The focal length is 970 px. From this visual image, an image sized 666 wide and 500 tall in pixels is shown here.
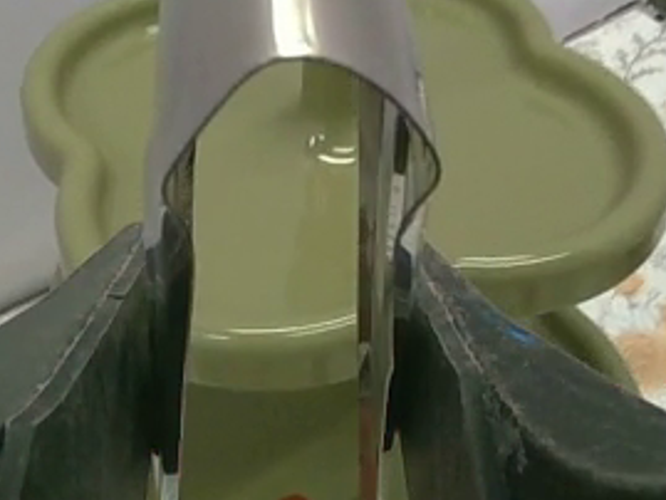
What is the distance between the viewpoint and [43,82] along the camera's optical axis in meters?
0.302

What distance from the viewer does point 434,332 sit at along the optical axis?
4.09 inches

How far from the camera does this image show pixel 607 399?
0.086 m

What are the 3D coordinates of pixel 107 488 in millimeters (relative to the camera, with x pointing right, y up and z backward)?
(-23, -24, -102)

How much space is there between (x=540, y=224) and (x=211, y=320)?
94 mm

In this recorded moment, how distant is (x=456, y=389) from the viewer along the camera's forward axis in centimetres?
9.1

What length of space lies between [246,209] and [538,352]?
0.187 meters

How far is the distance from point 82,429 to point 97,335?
0.012m

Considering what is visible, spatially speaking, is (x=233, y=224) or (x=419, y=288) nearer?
(x=419, y=288)

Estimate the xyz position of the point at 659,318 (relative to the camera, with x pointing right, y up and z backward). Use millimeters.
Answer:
(184, -37, -565)

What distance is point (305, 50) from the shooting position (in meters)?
0.108

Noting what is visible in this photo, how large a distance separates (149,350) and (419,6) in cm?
26.1

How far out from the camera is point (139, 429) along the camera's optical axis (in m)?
0.122

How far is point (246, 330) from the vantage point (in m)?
0.233

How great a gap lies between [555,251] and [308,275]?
64 millimetres

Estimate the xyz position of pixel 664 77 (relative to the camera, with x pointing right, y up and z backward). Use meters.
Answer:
(0.240, 0.125, -0.705)

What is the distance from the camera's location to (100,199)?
10.67 inches

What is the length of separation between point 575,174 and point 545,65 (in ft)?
0.168

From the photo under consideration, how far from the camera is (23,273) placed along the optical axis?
0.574 metres
